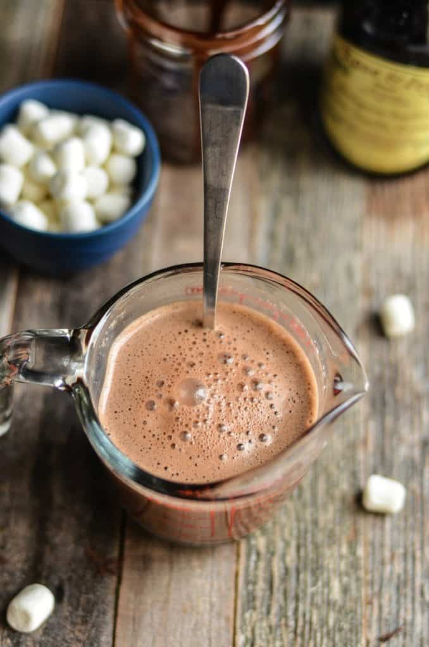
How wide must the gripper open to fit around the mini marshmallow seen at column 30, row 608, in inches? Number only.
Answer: 0.6
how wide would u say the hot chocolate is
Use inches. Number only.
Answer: 3.3
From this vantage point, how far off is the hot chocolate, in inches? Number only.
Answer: 19.0
